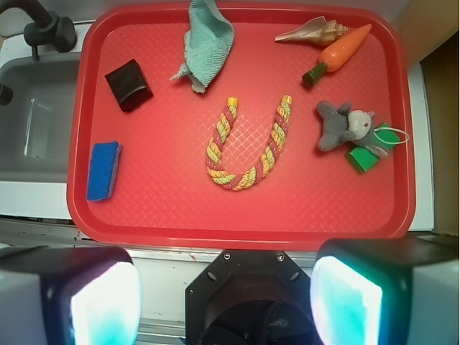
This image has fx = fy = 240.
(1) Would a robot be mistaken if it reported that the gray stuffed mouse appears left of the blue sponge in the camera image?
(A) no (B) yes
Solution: (B) yes
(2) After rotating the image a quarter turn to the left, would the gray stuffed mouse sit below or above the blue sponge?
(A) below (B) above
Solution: (B) above
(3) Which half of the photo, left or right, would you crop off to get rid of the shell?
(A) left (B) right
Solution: (B) right
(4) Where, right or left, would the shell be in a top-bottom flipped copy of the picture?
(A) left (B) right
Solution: (B) right
